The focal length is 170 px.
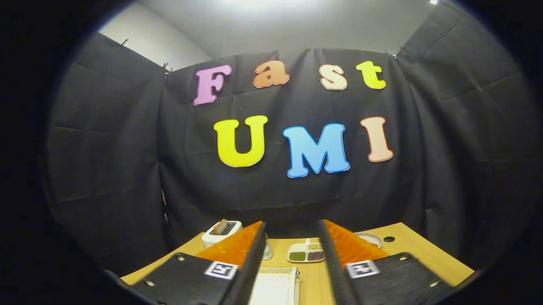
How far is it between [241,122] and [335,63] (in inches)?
30.26

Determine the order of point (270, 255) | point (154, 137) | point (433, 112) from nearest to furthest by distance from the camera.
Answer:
1. point (270, 255)
2. point (433, 112)
3. point (154, 137)

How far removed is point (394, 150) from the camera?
79.8 centimetres

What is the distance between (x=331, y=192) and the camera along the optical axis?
834 millimetres

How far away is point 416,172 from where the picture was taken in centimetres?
74.1

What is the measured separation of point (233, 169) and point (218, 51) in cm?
205.8

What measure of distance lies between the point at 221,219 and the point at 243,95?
871 mm

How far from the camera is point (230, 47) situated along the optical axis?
6.001 feet

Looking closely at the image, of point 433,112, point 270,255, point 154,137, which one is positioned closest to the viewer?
point 270,255

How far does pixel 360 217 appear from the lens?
0.782 metres

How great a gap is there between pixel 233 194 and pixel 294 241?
1.432 feet

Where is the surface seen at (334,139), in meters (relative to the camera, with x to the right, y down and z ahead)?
(0.341, -0.083, 0.873)

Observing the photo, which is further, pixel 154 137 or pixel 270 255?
pixel 154 137

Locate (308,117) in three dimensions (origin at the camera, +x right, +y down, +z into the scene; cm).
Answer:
(20.0, -22.6, 91.0)

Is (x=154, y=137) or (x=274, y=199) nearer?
(x=274, y=199)

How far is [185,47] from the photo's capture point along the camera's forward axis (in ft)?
4.813

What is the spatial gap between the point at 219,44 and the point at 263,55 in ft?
4.452

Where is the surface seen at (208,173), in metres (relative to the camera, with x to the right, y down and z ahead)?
(-0.378, 0.140, 0.952)

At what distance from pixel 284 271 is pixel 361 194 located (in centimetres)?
61.6

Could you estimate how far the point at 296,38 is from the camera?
5.334ft

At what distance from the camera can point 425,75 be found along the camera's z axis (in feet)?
2.022

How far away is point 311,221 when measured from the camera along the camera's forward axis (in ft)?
2.716

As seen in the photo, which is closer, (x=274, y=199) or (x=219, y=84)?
(x=274, y=199)
